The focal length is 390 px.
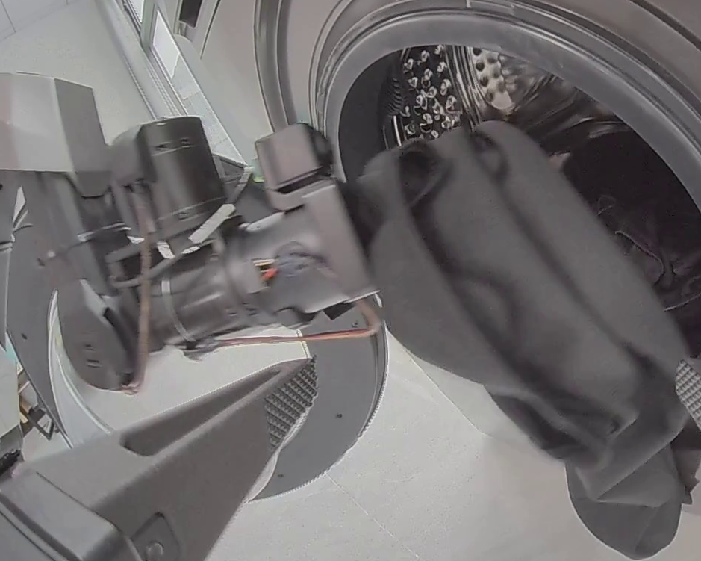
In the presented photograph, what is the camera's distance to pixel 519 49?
11.8cm

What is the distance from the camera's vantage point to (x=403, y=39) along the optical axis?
0.160 metres

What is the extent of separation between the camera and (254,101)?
0.348 metres

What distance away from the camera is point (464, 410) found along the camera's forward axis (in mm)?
634

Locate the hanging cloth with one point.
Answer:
[517,280]

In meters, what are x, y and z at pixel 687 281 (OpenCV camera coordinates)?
(0.253, 0.017, 0.230)

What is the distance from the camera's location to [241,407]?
0.277ft

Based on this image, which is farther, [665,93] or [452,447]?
[452,447]

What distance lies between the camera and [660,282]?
0.257 meters

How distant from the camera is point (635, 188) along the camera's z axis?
25.0 cm

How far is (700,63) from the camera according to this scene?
7.2 centimetres

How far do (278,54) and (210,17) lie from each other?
100 millimetres

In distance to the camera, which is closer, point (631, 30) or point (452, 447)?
point (631, 30)

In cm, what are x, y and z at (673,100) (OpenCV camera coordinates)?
(10.4, -5.5, 8.8)

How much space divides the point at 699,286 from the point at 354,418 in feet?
1.296

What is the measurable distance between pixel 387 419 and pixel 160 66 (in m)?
3.608

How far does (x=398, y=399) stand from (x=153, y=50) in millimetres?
3652
